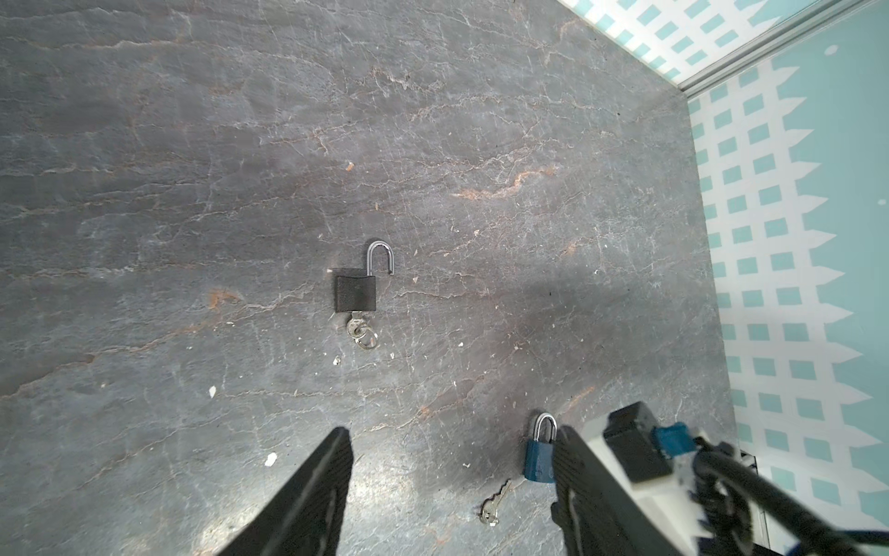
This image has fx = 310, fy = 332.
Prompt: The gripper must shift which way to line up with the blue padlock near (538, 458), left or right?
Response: Right

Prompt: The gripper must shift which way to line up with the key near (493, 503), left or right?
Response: Right

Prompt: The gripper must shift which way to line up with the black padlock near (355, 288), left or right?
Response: Left

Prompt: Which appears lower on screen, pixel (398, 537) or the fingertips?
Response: Pixel (398, 537)

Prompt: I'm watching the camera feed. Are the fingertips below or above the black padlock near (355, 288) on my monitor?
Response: Below

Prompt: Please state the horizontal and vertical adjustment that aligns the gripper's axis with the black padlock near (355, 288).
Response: Left 7.4 cm / down 4.0 cm

